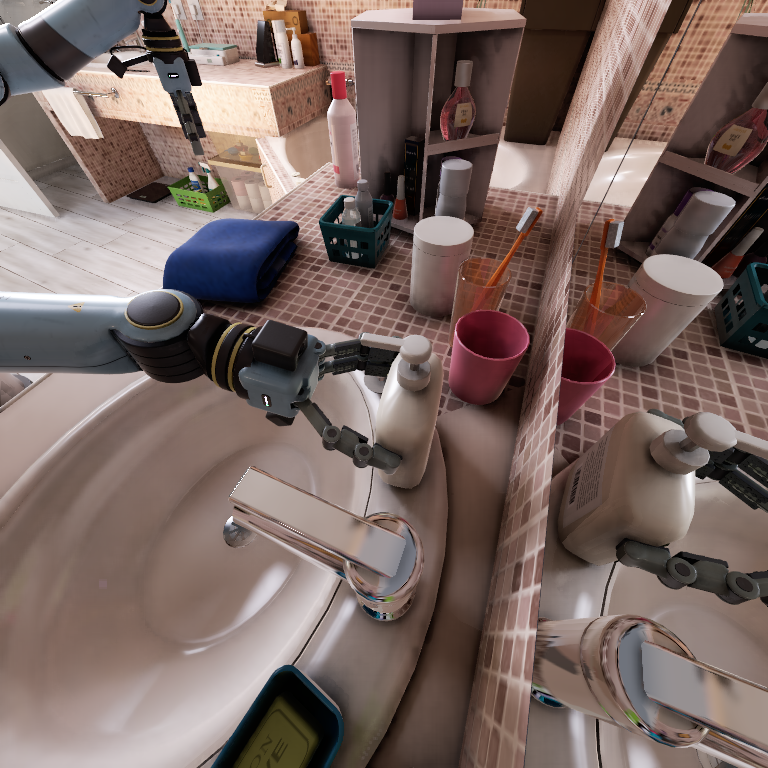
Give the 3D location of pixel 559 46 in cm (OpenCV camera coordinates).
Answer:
(70.7, -136.0, 131.3)

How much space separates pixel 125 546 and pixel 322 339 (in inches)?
13.58

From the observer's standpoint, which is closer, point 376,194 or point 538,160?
point 376,194

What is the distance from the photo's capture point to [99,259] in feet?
6.917

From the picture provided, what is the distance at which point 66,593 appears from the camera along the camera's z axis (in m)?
0.336

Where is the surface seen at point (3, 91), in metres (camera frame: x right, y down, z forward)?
(-0.647, -0.497, 0.554)

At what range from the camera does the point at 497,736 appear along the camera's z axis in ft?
0.578

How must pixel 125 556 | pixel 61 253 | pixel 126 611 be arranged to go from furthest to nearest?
pixel 61 253
pixel 125 556
pixel 126 611

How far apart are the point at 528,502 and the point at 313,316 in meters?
0.395

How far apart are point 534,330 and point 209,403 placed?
487 mm

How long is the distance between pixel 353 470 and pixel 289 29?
238.0cm

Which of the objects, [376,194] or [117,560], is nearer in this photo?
[117,560]

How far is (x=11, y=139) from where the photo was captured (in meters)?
2.723

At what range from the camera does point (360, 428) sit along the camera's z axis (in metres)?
0.399

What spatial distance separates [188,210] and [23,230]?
113.2cm

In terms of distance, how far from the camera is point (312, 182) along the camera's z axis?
826mm

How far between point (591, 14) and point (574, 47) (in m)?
0.093

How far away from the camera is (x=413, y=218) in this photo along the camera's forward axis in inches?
25.73

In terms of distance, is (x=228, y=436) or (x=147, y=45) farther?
(x=147, y=45)

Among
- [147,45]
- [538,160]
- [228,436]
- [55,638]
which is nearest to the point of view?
[55,638]

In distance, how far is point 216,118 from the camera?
69.37 inches

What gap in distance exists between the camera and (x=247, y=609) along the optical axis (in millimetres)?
367

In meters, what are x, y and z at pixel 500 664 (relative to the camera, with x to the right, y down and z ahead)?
(0.073, 0.176, 0.205)
